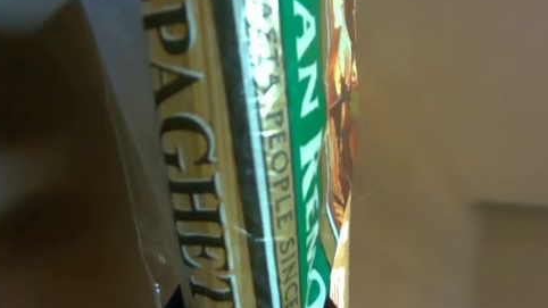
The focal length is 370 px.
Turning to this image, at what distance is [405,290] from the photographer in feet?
1.33

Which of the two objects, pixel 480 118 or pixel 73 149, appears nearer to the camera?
pixel 73 149

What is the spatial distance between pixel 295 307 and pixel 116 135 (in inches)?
4.70

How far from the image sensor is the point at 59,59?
13.5 cm

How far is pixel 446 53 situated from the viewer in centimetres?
33.1

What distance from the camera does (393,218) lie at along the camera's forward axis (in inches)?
15.03

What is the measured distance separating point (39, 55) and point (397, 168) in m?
0.34

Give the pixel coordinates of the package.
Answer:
(262, 118)

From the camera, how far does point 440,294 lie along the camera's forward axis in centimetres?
50.4

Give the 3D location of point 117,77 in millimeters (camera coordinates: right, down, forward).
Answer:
(-66, -32, 151)

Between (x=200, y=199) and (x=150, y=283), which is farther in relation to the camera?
(x=150, y=283)

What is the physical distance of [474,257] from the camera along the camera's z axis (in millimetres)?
557

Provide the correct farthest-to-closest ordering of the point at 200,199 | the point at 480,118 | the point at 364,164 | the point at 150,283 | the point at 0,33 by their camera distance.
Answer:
the point at 480,118 > the point at 364,164 > the point at 150,283 > the point at 0,33 > the point at 200,199

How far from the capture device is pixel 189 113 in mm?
54

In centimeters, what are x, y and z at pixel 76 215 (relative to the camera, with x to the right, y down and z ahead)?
(-7.7, 2.4, 13.9)

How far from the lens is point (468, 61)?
0.33 metres

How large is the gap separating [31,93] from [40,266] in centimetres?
6.2

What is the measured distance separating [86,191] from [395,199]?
0.31m
